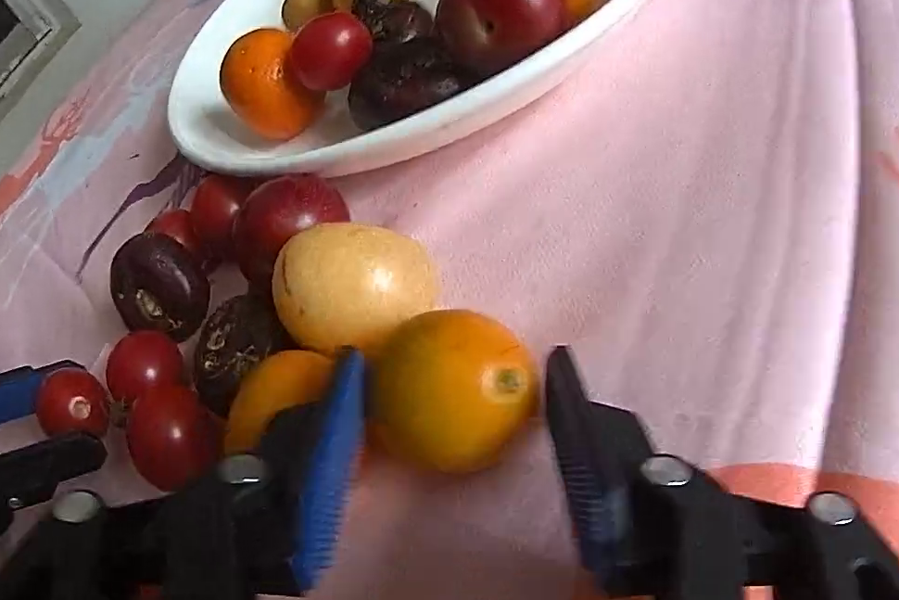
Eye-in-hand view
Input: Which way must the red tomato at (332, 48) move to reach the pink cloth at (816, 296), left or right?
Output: Right
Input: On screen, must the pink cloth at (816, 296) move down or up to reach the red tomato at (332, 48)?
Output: Up
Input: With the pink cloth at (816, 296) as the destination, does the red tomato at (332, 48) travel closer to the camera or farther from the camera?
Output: Closer
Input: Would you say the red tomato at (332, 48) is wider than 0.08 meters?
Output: No
